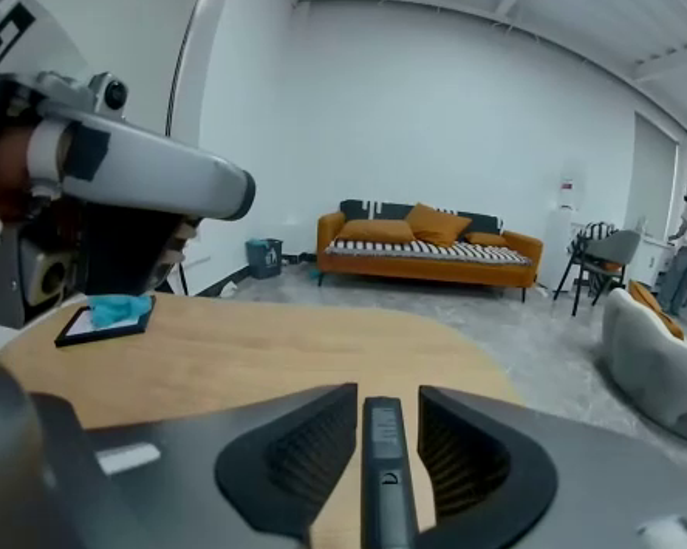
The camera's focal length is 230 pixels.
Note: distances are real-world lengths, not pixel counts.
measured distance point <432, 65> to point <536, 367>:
2.5 metres
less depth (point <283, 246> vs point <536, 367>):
point <536, 367>
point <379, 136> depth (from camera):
1.9 metres
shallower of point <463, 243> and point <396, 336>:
point <396, 336>
